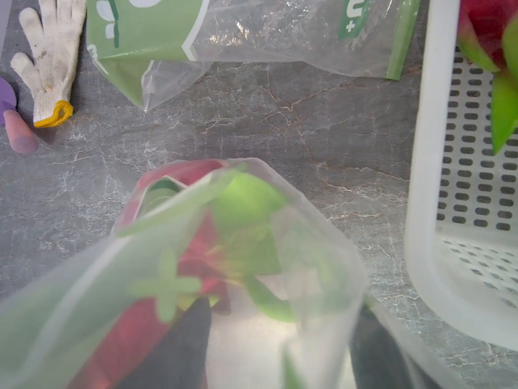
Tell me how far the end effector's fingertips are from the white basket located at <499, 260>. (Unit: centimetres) 17.2 cm
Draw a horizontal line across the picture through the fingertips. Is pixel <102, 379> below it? yes
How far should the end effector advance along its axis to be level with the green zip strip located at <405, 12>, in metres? 0.140 m
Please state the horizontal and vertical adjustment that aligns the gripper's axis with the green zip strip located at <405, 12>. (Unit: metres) right 0.095 m, up 0.122 m
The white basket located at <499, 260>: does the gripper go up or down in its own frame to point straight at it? down
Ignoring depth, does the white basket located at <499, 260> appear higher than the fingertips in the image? yes
